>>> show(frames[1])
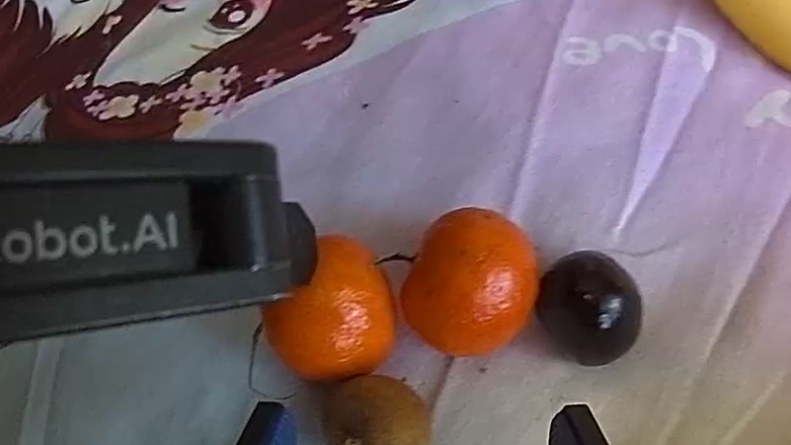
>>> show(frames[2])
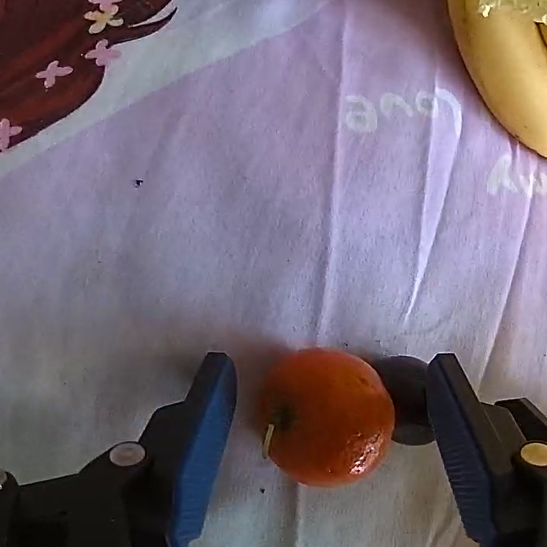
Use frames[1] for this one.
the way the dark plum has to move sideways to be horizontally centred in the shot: left.
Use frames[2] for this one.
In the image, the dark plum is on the right.
